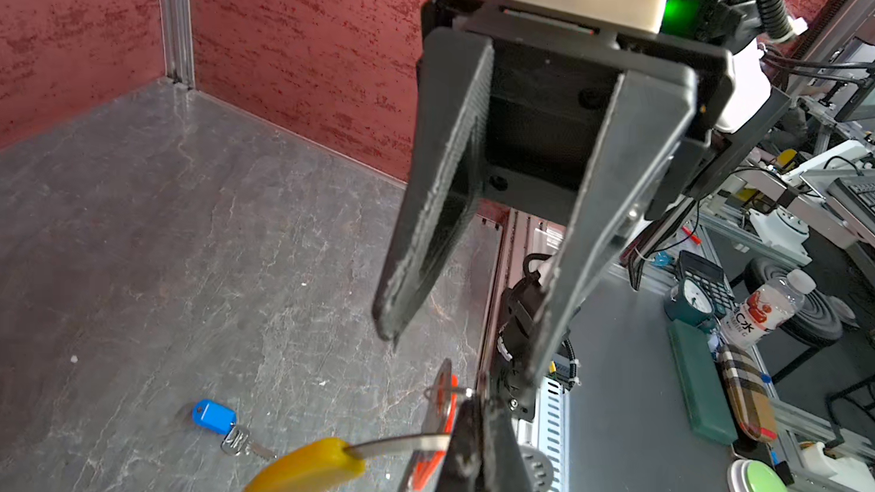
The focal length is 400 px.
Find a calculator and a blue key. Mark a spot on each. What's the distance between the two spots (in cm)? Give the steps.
Calculator: pixel (700, 271), depth ≈ 92.7 cm
Blue key: pixel (212, 415), depth ≈ 40.7 cm
Difference across the image ≈ 78.6 cm
Depth difference = 92.7 - 40.7 = 52.0 cm
Distance = √(difference across the image² + depth difference²) = √(78.6² + 52.0²) = 94.2 cm
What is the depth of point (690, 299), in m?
0.797
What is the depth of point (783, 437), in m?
0.689
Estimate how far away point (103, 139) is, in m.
0.613
